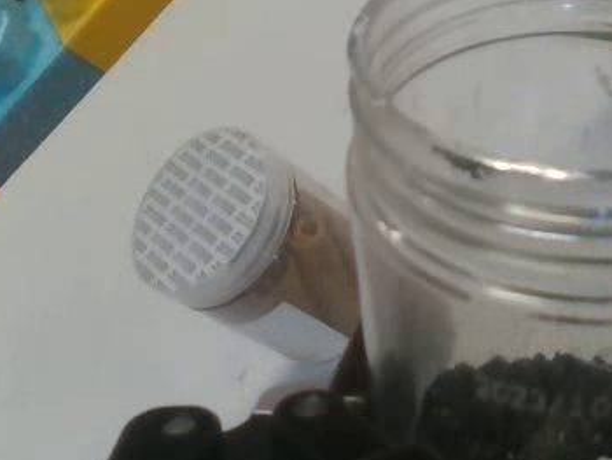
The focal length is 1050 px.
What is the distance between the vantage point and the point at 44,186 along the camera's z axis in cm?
67.2

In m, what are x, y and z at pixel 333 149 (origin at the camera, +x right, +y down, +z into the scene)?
(0.013, -0.040, 0.520)

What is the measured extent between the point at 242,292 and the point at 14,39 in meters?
0.656

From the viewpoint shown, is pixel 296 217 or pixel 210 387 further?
pixel 210 387

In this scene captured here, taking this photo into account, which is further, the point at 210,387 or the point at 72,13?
the point at 72,13

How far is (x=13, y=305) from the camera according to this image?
637 mm

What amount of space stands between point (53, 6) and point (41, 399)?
1.574ft

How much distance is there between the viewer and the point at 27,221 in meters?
0.667

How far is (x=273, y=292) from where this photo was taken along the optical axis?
14.56 inches

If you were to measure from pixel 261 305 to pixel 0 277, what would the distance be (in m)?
0.332

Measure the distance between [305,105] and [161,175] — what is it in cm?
16.8

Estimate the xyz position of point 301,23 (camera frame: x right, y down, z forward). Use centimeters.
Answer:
(-0.3, -11.4, 57.7)

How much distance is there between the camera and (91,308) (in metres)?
0.588

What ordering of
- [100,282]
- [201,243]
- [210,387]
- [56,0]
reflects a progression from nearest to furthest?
[201,243]
[210,387]
[100,282]
[56,0]

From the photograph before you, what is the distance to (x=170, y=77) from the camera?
636 millimetres

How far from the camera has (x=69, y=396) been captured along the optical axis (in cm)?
56.9

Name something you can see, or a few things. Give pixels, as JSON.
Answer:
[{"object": "dark grains", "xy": [551, 418]}, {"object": "clear jar", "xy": [598, 216]}]

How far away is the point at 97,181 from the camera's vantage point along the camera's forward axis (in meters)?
0.639
